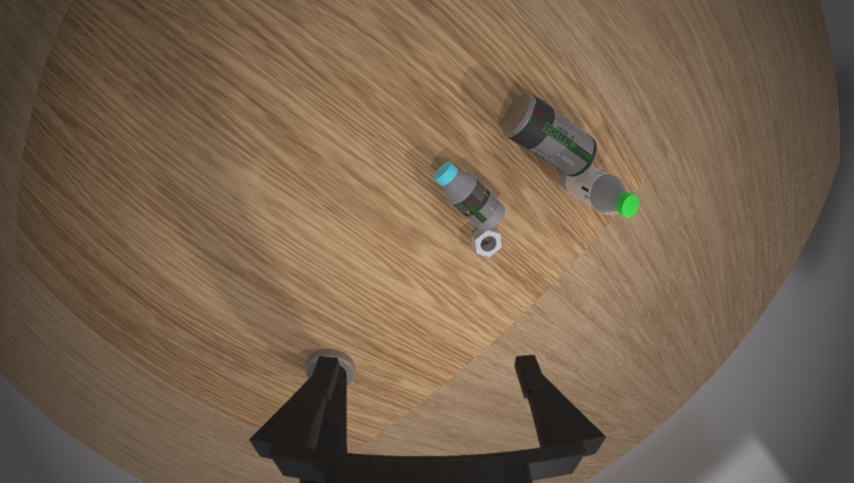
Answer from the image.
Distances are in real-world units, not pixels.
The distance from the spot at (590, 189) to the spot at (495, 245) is 157 millimetres.
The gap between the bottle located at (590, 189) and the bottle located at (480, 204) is 106 millimetres.
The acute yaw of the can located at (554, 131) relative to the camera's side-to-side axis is 27 degrees.
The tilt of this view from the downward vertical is 27 degrees.
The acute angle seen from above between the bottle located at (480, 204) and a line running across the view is 44 degrees.
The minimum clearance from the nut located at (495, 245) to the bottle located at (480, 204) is 10 millimetres.
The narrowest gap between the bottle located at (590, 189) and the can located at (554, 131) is 5 millimetres.
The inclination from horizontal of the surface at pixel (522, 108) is 90 degrees.
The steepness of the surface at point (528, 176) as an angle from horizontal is 0 degrees.
